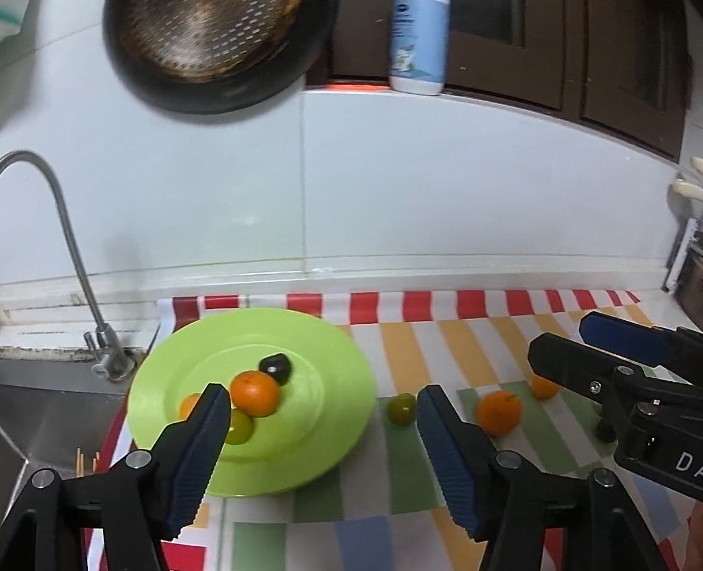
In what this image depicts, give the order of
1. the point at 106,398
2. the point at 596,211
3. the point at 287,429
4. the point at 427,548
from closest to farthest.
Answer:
1. the point at 427,548
2. the point at 287,429
3. the point at 106,398
4. the point at 596,211

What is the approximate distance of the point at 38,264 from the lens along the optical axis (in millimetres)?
331

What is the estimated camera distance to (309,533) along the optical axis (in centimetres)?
19.4

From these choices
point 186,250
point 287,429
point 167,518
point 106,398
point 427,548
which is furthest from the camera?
point 186,250

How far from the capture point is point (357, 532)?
0.648 ft

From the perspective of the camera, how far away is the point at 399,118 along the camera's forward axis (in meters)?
0.330

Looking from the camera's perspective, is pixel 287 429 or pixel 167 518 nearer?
pixel 167 518

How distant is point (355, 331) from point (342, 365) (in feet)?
0.235

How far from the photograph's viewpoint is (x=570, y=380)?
0.112m

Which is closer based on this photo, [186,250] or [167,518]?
[167,518]

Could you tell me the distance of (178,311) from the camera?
1.233 ft

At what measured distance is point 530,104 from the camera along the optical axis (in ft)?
1.315

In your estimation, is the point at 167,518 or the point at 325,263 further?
the point at 325,263

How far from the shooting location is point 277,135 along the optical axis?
32.2 cm

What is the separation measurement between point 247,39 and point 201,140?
11.6 cm

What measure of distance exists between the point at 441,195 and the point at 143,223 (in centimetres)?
33.6

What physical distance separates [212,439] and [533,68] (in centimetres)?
53.2

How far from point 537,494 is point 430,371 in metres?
0.280

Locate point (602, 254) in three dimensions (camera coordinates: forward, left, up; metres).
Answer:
(0.470, -0.412, 0.054)

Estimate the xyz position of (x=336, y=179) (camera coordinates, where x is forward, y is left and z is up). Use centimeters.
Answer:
(35.6, 1.4, 11.1)

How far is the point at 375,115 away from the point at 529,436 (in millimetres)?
337

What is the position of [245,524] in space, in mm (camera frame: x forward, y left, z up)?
(195, 70, -165)

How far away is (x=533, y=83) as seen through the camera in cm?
38.4
